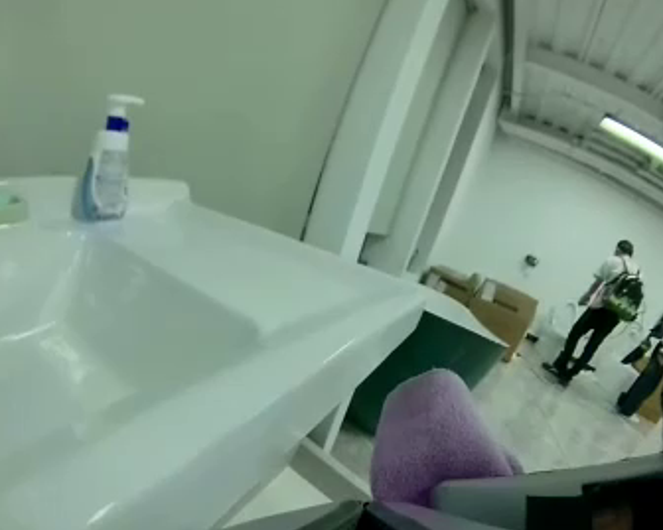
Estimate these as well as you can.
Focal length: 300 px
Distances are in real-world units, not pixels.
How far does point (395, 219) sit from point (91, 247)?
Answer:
Roughly 2027 millimeters.
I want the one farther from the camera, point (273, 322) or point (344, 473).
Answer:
Point (344, 473), I'd say.
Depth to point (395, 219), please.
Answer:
Roughly 2184 millimeters.
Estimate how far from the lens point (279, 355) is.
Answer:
Looks like 132 millimeters.
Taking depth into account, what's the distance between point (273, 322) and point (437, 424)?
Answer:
Close to 134 millimeters.
